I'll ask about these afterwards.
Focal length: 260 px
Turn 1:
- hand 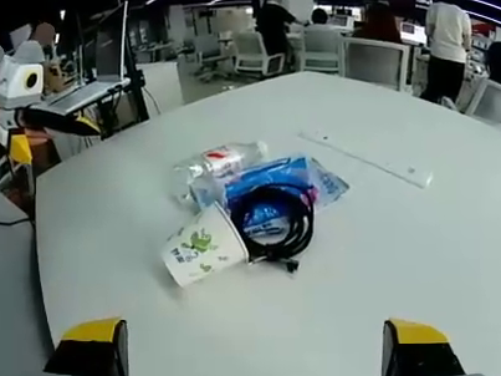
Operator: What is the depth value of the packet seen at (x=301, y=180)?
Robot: ~36.7cm.
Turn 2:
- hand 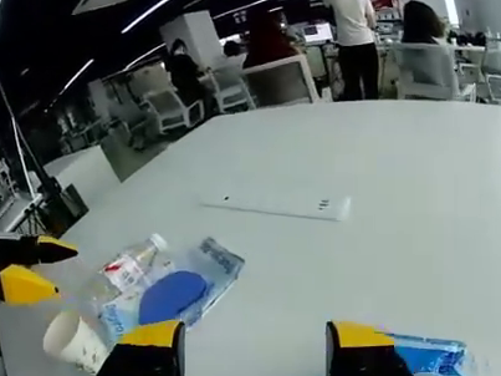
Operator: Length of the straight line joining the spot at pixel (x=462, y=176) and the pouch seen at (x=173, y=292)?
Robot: ~51.9cm.
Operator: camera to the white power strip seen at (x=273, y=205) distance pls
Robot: ~45.6cm.
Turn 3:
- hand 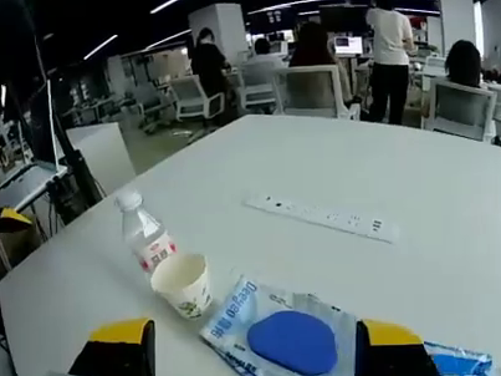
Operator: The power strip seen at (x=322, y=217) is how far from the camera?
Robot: ~46.9cm.
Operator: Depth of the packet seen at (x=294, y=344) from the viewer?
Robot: ~25.4cm.
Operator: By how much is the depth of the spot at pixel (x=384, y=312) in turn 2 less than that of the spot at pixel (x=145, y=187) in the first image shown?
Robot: 22.5cm.
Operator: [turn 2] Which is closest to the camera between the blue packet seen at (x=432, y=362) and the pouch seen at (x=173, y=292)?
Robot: The blue packet.
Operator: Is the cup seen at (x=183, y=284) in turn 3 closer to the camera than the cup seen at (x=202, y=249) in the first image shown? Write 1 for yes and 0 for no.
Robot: 0
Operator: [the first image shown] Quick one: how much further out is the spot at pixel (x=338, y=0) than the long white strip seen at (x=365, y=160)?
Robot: ~234.1cm.
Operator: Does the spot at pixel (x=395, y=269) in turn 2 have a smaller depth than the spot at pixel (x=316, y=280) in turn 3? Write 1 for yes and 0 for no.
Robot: 1
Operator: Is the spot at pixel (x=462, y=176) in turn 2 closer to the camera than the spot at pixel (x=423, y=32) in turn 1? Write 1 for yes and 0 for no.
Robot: 1
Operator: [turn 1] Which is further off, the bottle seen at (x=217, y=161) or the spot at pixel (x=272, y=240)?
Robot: The bottle seen at (x=217, y=161).
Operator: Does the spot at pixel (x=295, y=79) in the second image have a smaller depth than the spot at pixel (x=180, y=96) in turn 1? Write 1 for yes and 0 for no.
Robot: 1
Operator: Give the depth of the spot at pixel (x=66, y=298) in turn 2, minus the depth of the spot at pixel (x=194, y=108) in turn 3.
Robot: -272.6cm.
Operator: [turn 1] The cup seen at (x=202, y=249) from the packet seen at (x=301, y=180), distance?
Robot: ~17.9cm.
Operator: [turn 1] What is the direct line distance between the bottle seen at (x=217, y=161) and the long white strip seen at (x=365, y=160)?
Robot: ~27.6cm.
